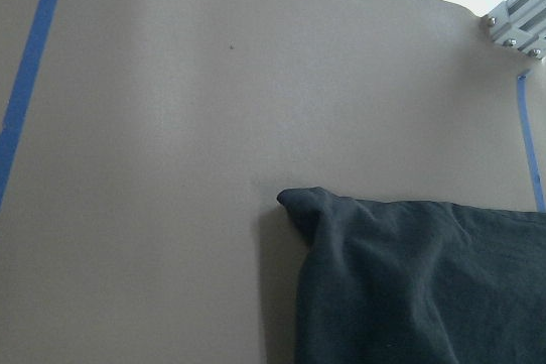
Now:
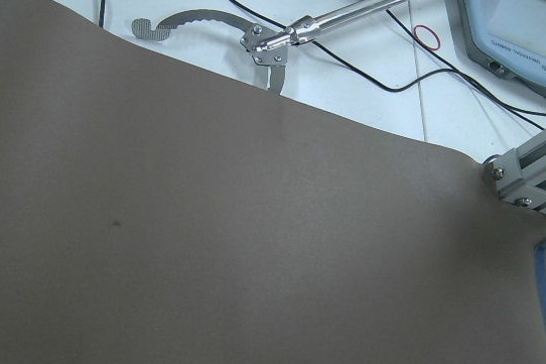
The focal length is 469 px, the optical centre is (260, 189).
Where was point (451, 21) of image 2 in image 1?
out of view
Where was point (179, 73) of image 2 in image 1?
out of view
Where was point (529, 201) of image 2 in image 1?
[514, 41]
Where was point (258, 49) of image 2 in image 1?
out of view
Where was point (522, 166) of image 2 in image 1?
[509, 14]
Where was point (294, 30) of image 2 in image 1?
out of view
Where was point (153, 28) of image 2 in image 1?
out of view
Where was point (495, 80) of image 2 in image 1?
out of view
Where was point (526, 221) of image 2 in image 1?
[511, 58]
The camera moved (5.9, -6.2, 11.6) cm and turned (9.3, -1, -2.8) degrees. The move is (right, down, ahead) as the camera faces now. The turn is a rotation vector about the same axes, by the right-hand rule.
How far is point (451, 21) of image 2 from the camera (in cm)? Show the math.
Same point in image 1: out of view, so can't triangulate
Depth by eye ≈ 64.8 cm
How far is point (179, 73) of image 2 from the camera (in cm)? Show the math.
Same point in image 1: out of view, so can't triangulate
Depth by eye ≈ 28.4 cm
